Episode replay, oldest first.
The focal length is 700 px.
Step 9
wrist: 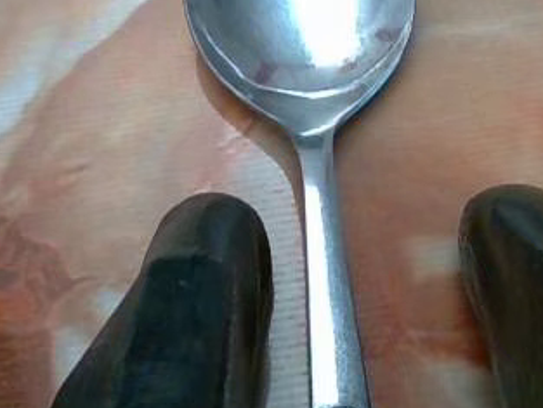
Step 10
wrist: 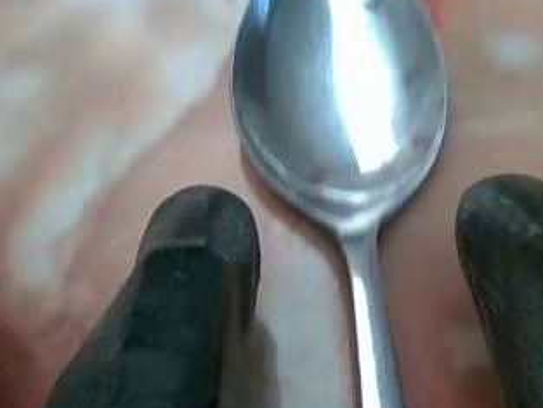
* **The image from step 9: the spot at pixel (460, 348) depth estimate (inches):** 4
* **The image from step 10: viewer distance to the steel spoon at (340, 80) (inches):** 5
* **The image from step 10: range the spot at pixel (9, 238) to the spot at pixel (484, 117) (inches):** 4
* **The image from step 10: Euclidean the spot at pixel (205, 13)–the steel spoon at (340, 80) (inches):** 2
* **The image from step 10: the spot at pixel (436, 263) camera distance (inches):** 5
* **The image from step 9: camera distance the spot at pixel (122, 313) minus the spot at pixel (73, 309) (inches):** -1
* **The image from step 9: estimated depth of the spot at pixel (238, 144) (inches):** 5
